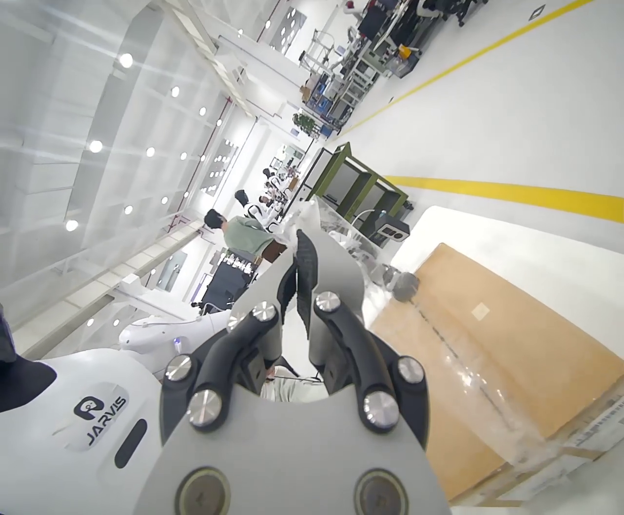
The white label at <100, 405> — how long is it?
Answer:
9.7 centimeters
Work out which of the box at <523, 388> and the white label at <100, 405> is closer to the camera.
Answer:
the box
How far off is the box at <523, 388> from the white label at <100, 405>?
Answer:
53.6 centimeters
